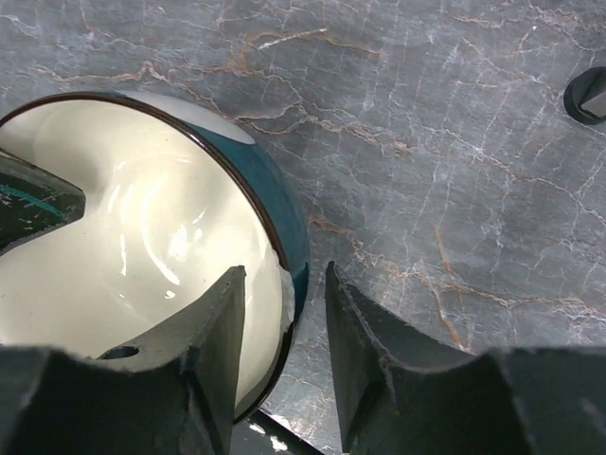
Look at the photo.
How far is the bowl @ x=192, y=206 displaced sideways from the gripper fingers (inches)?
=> left 1.6 inches
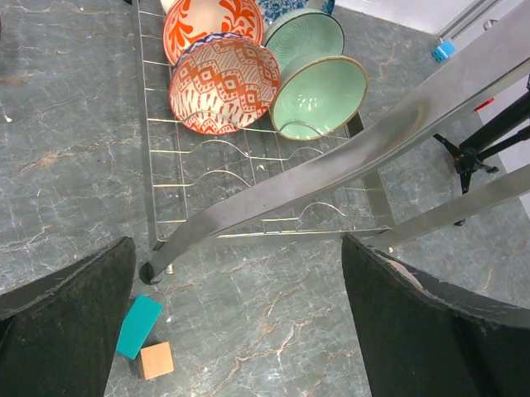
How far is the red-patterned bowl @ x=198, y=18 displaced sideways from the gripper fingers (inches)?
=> left 1.8 inches
